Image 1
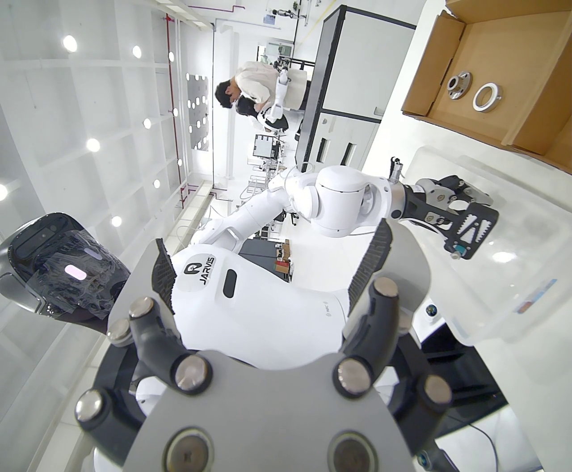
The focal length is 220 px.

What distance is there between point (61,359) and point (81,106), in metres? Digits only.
4.06
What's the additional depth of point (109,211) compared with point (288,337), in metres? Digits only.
3.59
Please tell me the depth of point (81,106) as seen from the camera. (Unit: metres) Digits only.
3.22
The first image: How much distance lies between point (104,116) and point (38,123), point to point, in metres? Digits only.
1.17
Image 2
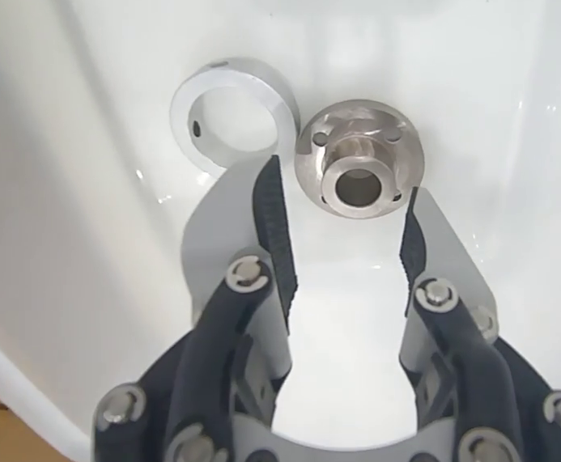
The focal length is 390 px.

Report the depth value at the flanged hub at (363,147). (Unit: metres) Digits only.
0.14
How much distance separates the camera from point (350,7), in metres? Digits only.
0.13
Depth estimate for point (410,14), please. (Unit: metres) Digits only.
0.13
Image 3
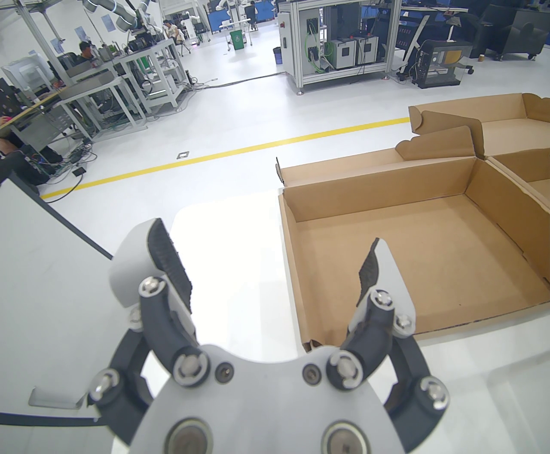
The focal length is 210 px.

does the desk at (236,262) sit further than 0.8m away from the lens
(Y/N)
N
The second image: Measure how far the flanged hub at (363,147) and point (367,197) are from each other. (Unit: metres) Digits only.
0.02
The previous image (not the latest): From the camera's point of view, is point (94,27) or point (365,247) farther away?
point (365,247)
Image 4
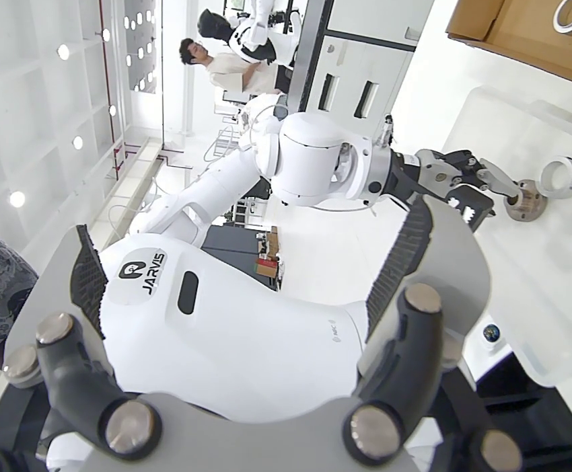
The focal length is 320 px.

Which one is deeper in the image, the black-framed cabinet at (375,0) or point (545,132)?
black-framed cabinet at (375,0)
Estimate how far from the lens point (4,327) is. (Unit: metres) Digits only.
0.38
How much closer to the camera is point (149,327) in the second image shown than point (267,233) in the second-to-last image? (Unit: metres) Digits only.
0.09
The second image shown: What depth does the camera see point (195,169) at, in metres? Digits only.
0.19
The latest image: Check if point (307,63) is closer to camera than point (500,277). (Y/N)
N
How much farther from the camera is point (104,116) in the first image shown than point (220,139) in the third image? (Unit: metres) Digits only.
1.44
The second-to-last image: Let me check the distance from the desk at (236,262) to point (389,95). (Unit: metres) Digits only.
2.86
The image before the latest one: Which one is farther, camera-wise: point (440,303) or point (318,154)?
point (318,154)
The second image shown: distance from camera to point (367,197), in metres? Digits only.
0.16
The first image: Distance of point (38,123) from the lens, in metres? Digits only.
2.67
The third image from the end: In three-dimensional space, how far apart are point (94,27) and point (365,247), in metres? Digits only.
0.16
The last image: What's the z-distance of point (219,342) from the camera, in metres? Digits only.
0.40
